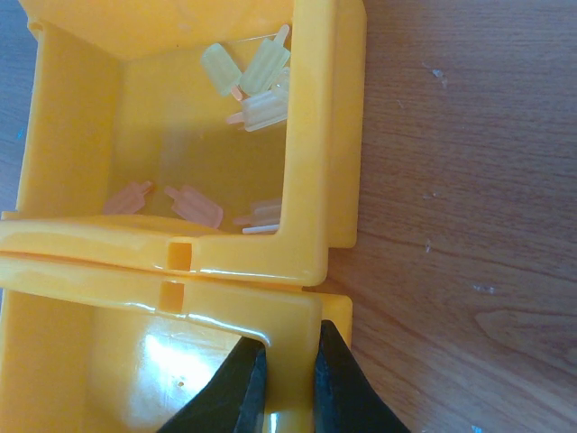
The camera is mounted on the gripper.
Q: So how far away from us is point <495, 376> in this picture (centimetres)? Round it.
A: It's roughly 12 cm from the lens.
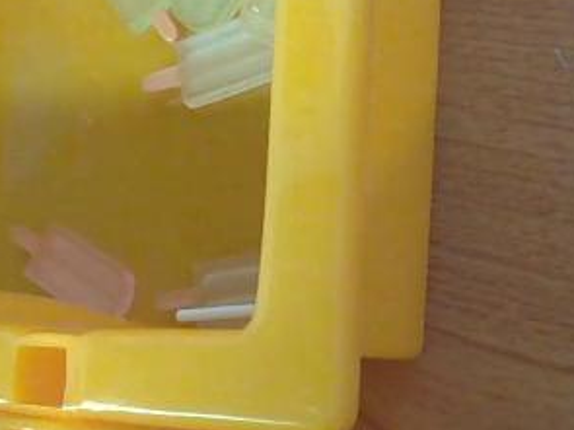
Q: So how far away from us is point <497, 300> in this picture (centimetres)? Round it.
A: It's roughly 14 cm from the lens.
